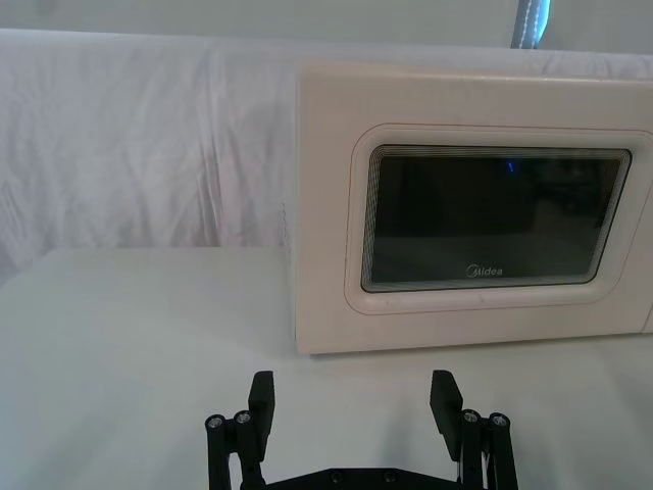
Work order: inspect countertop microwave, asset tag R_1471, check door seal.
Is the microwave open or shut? It is shut.
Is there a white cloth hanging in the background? Yes, a white cloth hangs in the background.
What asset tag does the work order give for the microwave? The asset tag given is R_1471.
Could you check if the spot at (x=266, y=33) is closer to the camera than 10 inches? no
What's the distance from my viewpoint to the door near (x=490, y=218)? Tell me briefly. Close to 13.5 inches.
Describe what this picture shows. A black two-fingered gripper faces a pale Midea microwave on a white surface, with a white cloth behind it.
